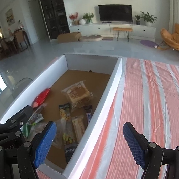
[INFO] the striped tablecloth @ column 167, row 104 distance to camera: 34 cm
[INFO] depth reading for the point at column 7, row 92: 166 cm
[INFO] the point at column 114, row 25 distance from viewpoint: 233 cm
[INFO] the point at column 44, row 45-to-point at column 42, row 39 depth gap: 71 cm
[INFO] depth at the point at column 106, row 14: 231 cm
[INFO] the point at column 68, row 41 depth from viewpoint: 272 cm
